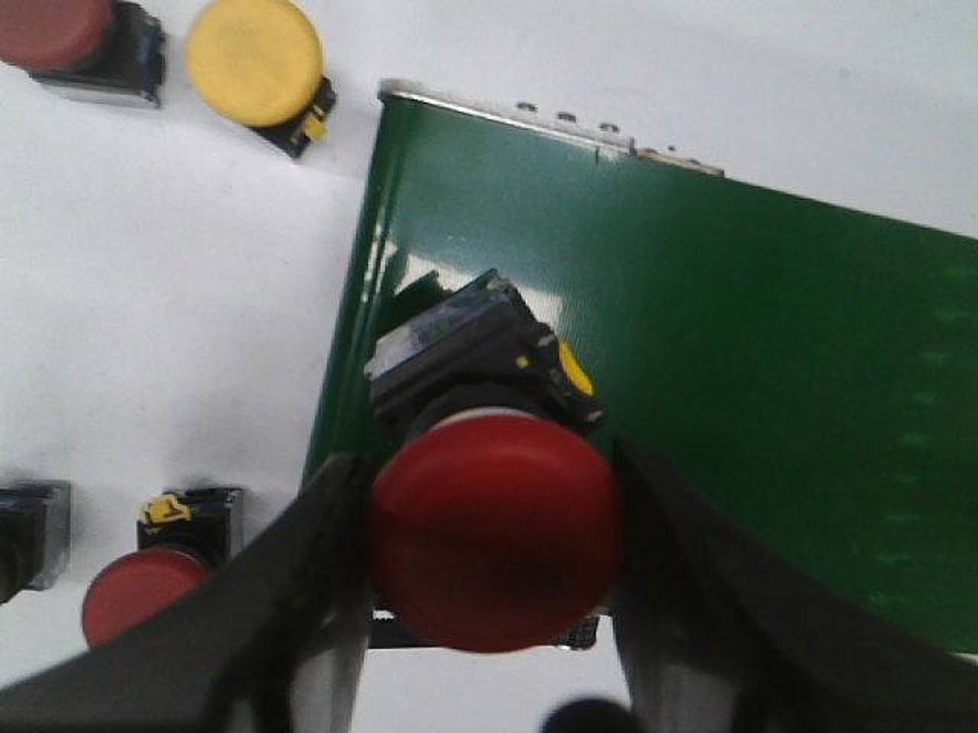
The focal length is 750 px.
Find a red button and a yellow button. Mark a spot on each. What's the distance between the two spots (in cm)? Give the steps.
Red button: pixel (144, 581), depth ≈ 21.7 cm
Yellow button: pixel (252, 49), depth ≈ 21.3 cm
Difference across the image ≈ 15.5 cm
Depth difference = 21.7 - 21.3 = 0.4 cm
Distance = √(difference across the image² + depth difference²) = √(15.5² + 0.4²) = 15.5 cm
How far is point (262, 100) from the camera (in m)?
0.215
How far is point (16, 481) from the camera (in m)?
0.281
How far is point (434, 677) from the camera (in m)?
0.315
